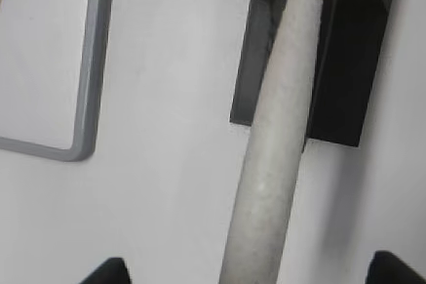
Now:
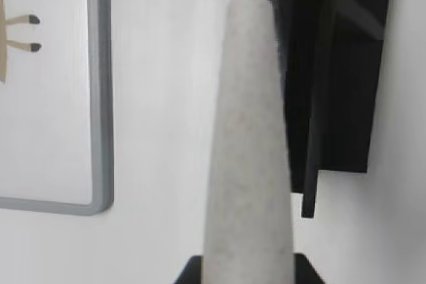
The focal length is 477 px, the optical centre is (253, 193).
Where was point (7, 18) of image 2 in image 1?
out of view
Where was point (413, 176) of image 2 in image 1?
[399, 155]
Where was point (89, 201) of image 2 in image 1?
[68, 146]
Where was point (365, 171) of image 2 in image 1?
[352, 144]
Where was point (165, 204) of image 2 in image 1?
[147, 158]
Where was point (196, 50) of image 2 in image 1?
[198, 3]
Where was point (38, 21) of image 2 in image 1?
out of view
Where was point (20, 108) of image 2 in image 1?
[10, 41]
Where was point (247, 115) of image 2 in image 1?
moved
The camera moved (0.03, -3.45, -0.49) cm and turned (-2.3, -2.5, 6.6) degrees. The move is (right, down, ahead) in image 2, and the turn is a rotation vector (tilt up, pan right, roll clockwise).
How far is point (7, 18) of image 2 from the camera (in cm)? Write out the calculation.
In image 1: out of view, so can't triangulate
Depth ≈ 29.2 cm
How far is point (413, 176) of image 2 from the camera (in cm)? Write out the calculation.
In image 1: (399, 155)
Lens distortion: small
Corrected for the turn = (399, 155) rotated by (2.3, 2.5, -6.6) degrees = (416, 117)
Disparity in y = 117 − 176 = -59 px
Pixels from centre = 117 − 193 = -76 px
Depth = (focal length × move down − pixels from centre × move ahead) / disparity = (477 × (-3.45) − (-76) × (-0.49)) / (-59) = (-1645.65 − 37.24) / (-59) = -1682.89 / (-59) = 28.5 cm
